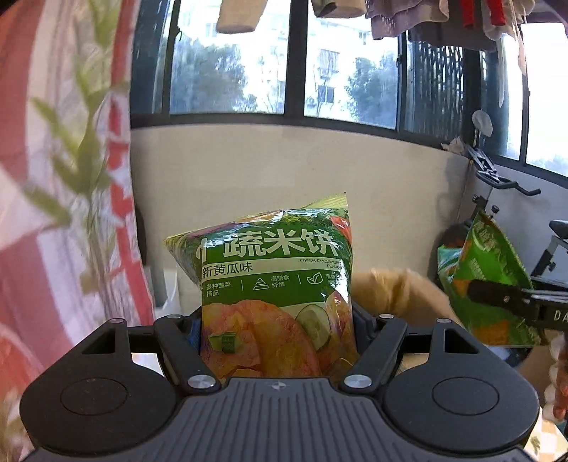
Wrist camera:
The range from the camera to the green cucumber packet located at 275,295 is 114 millimetres.
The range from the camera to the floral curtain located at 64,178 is 359 millimetres.
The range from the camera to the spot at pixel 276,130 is 1274 millimetres.
